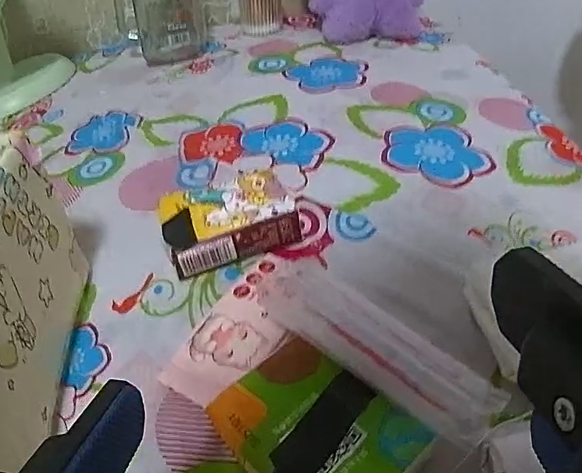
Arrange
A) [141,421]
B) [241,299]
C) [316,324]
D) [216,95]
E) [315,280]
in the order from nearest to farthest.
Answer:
[141,421]
[316,324]
[315,280]
[241,299]
[216,95]

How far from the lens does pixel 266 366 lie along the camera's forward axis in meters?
0.187

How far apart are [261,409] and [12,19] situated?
69.2cm

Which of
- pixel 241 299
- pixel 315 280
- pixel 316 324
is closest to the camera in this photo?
pixel 316 324

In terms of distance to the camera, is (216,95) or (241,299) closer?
(241,299)

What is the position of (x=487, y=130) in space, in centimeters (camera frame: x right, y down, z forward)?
(15.4, -8.5, 35.2)

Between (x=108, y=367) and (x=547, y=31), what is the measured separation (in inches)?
31.64

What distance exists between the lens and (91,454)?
0.279 feet

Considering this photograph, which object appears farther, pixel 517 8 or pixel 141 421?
pixel 517 8

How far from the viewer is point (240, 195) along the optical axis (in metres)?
0.271

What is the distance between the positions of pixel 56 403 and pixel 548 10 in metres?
0.833

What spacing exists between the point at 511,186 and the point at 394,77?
0.635 feet

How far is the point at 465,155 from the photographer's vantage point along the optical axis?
0.326 metres

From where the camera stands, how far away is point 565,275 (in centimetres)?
7.4

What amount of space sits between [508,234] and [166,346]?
0.658 ft

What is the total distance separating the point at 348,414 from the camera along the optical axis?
165 millimetres

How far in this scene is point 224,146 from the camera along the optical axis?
0.364m

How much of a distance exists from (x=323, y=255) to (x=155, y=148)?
0.189m

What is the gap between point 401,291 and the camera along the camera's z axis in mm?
238

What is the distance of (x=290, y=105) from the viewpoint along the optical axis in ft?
1.339

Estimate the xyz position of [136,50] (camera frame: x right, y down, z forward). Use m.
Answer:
(-0.212, -0.249, 0.590)

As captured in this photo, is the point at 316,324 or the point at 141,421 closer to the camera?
the point at 141,421

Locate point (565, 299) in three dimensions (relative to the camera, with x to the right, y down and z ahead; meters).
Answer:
(0.044, 0.010, 0.068)
